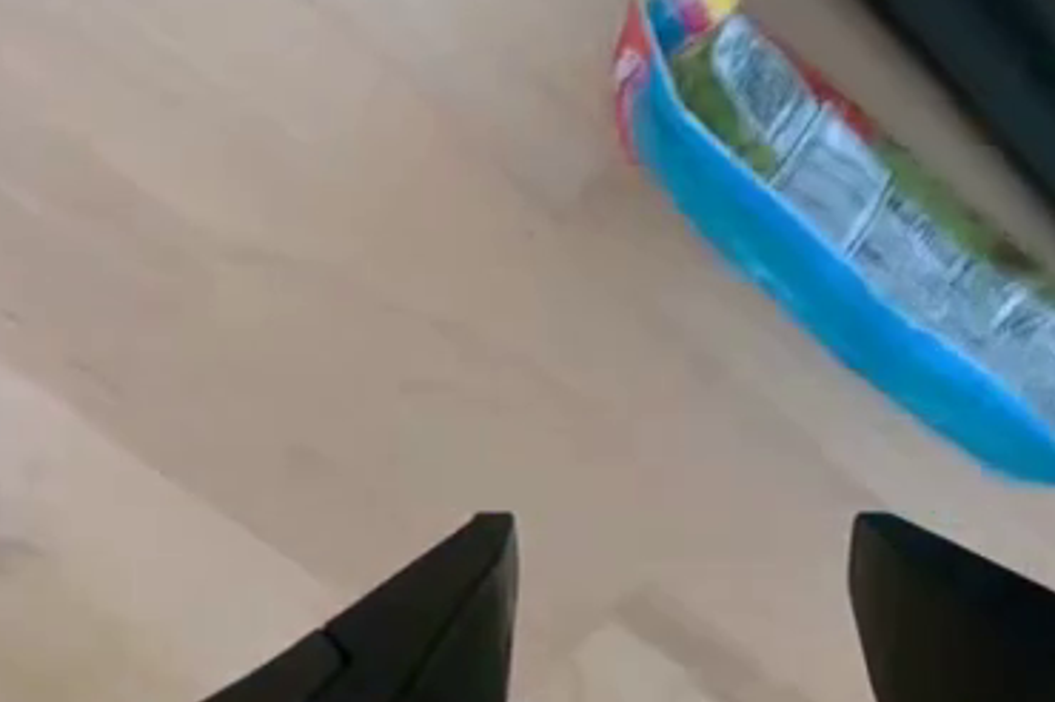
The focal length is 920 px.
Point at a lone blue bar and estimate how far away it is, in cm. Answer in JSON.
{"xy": [893, 243], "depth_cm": 16.0}
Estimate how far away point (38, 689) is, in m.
0.228
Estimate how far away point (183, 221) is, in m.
0.182
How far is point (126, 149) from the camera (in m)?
0.176
